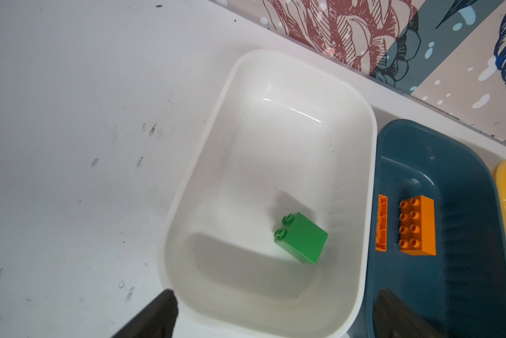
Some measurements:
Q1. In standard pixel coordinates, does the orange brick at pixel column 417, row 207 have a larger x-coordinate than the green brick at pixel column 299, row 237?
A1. yes

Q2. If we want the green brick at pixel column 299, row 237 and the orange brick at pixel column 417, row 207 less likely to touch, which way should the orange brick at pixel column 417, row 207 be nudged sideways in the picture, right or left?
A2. right

